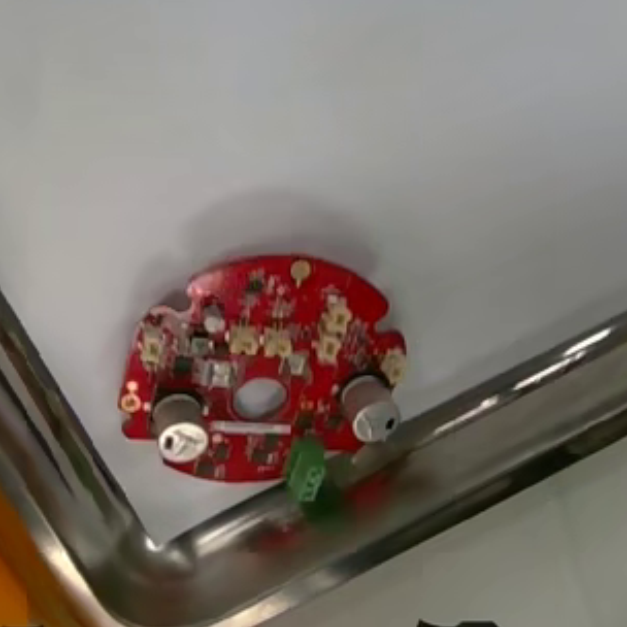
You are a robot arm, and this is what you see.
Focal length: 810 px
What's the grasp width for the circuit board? 0.090 m
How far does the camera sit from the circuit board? 0.260 m
